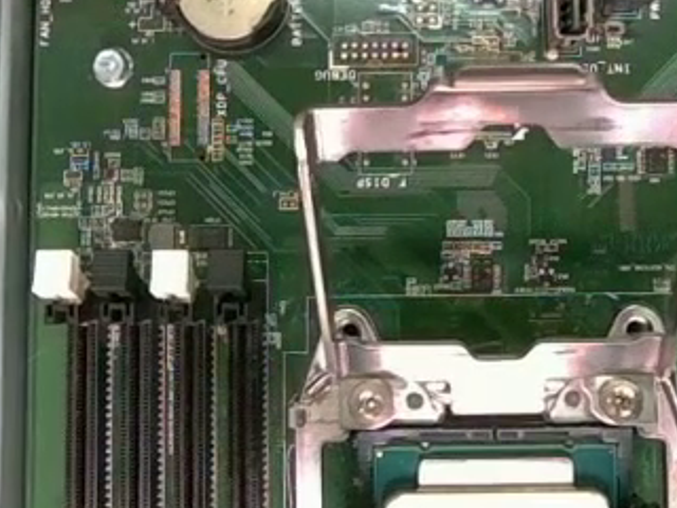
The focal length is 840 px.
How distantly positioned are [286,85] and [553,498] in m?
0.091

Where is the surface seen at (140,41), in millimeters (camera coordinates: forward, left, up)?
(169, 39, 42)

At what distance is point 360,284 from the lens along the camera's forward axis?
0.164 meters

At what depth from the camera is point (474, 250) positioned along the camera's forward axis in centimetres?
16.2

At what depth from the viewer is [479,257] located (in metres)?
0.162

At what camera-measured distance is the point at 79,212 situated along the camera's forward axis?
0.560 feet

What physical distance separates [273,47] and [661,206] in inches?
3.23

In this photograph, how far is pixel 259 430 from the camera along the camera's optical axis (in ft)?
0.541

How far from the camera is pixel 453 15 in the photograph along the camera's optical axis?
161mm

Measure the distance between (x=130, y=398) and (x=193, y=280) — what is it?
0.028m

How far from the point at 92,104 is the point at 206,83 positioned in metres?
0.023

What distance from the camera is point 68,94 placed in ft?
0.559

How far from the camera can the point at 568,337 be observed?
0.524 ft

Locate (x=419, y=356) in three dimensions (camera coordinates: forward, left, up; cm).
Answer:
(15.5, -1.5, -1.9)

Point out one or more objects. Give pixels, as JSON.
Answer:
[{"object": "cpu cover", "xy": [519, 115]}]
